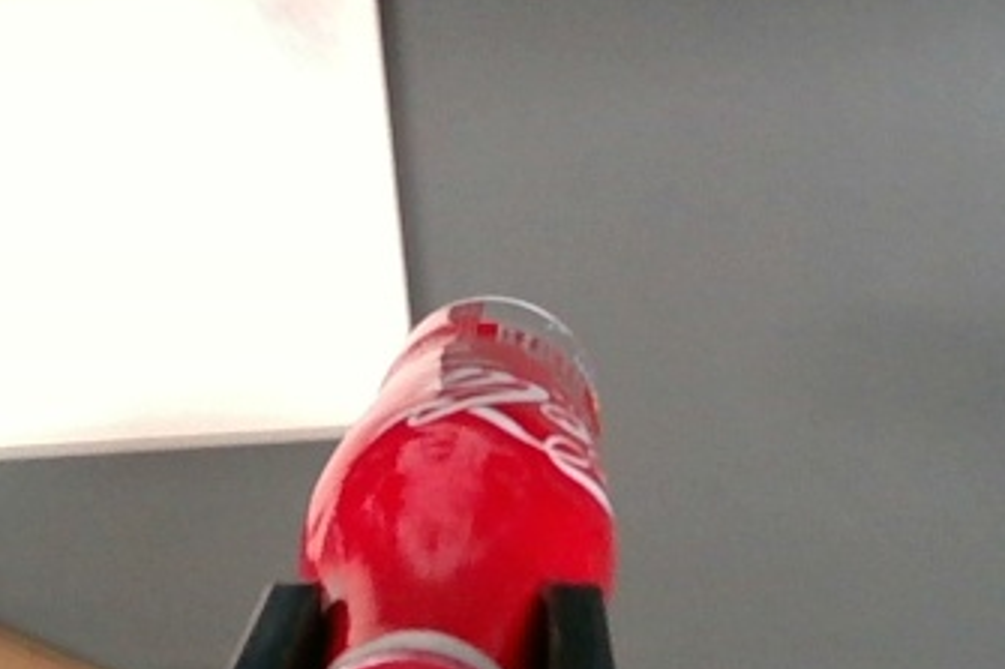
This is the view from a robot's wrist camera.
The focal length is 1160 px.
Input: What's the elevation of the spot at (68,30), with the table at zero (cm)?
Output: 0cm
